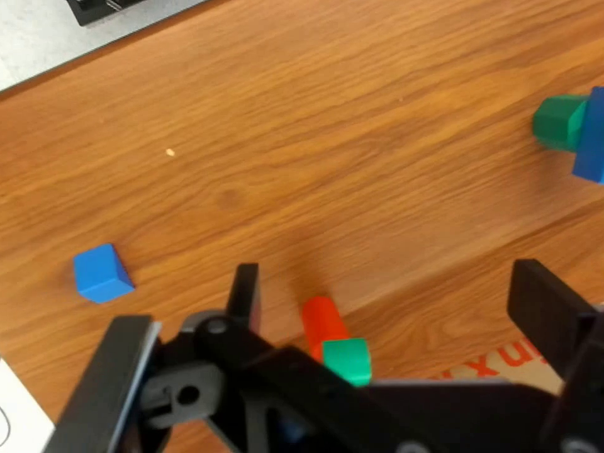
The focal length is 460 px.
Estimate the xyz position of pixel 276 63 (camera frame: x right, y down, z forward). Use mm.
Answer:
(-17, -110, 311)

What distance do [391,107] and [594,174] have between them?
14.0cm

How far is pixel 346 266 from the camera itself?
36.3 centimetres

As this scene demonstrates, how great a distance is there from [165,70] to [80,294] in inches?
6.39

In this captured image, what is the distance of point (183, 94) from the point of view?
308 millimetres

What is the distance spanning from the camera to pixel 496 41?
32.2 cm

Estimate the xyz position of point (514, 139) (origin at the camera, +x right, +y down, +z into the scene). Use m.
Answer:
(0.160, -0.066, 0.346)

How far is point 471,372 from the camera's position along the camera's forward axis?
401 mm

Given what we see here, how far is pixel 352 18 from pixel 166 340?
0.271 metres

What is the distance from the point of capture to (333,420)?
7.6 centimetres

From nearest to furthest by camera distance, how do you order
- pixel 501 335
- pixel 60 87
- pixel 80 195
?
pixel 60 87 → pixel 80 195 → pixel 501 335

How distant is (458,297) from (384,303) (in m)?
0.064

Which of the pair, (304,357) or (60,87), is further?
(60,87)

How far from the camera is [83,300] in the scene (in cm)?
34.1

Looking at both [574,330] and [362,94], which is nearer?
[574,330]

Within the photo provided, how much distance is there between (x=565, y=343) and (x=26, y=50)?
1.136m

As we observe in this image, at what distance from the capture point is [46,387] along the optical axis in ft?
1.175

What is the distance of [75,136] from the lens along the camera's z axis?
12.05 inches

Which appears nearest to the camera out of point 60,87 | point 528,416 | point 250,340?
point 528,416

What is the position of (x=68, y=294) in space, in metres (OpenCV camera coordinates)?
(-0.170, 0.049, 0.339)

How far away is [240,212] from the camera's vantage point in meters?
0.338

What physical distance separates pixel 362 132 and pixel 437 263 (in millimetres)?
124

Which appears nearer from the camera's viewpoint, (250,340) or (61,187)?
(250,340)
